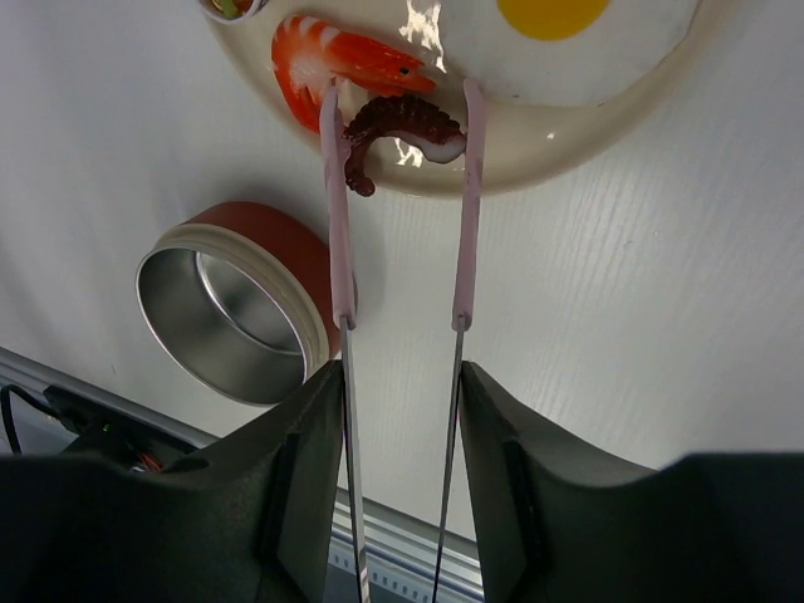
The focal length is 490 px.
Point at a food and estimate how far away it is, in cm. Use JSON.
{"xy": [573, 53], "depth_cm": 16.7}
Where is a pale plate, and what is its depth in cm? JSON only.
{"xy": [534, 143], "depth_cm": 19.5}
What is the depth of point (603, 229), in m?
0.21
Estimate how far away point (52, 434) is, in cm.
61.4
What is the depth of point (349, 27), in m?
0.19
